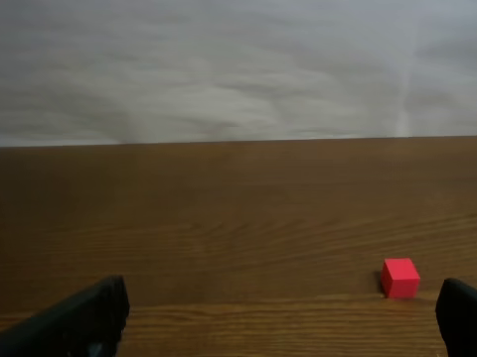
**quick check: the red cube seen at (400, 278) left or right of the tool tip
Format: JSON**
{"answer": "right"}

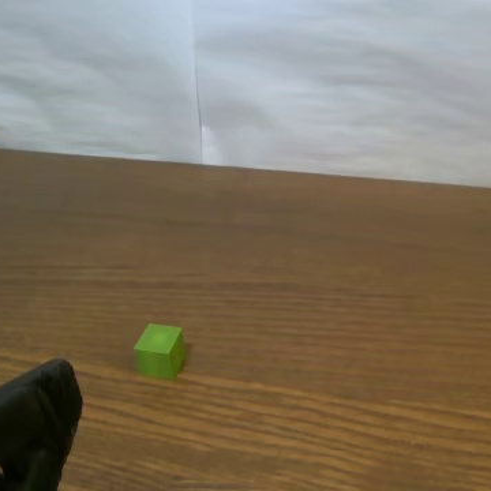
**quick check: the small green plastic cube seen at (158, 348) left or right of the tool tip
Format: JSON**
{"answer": "left"}

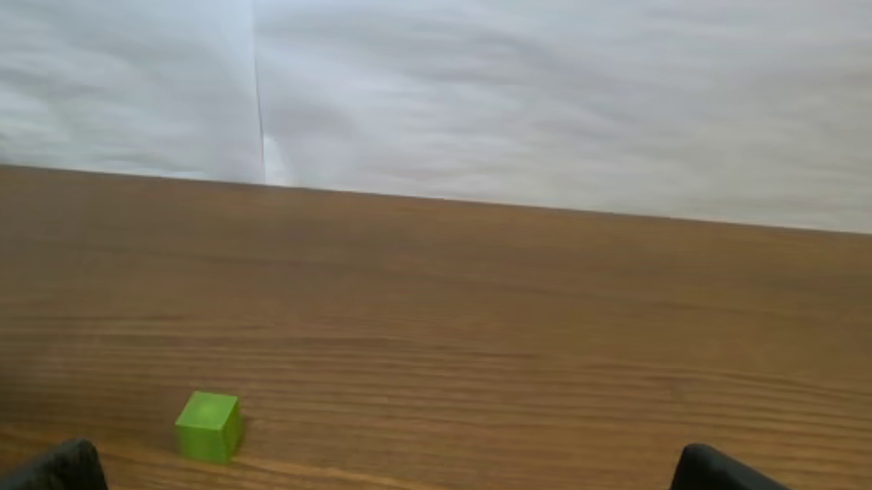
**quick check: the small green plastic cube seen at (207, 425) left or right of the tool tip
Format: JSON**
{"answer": "left"}

